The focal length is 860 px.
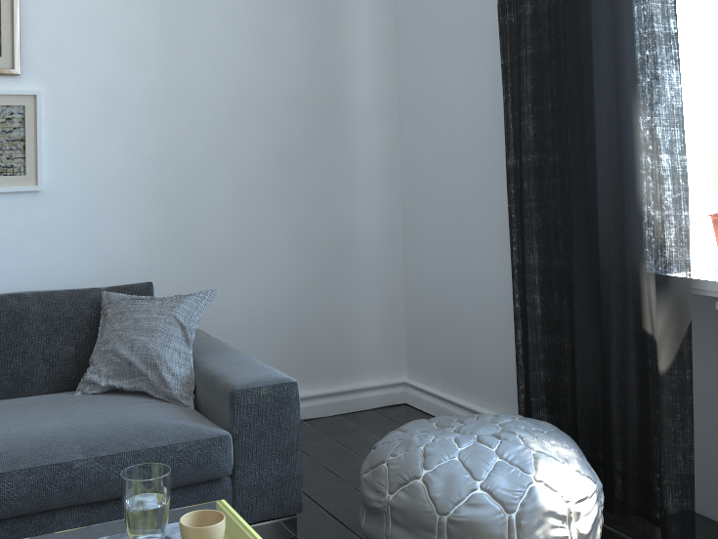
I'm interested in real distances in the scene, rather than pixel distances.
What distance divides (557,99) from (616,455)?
3.77ft

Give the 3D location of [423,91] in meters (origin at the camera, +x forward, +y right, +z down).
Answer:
(3.90, 0.30, -0.81)

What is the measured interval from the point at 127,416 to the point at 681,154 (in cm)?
182

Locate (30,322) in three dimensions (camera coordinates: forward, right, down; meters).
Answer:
(3.03, -1.15, 0.19)

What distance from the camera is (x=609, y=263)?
276 centimetres

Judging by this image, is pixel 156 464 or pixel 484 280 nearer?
pixel 156 464

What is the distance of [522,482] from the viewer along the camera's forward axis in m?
2.34

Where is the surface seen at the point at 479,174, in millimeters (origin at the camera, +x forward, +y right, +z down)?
(3590, 500, -396)

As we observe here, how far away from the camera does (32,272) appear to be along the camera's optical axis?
11.2 feet

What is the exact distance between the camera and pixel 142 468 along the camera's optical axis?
70.2 inches

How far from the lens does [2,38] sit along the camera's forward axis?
3.24 metres

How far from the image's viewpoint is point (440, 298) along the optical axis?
3.94m

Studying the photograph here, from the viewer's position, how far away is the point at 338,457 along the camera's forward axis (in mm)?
3510

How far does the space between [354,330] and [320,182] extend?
2.34ft

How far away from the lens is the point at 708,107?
114 inches

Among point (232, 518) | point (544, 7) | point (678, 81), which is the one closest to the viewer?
point (678, 81)

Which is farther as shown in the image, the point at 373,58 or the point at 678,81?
the point at 373,58

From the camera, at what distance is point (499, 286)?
355 cm

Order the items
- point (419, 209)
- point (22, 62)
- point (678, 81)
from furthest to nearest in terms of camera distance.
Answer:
point (419, 209), point (22, 62), point (678, 81)

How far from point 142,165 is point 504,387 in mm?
1736

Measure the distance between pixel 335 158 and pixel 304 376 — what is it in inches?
39.4

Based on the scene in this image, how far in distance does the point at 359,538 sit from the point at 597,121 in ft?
4.89

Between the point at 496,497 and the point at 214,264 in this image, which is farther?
the point at 214,264
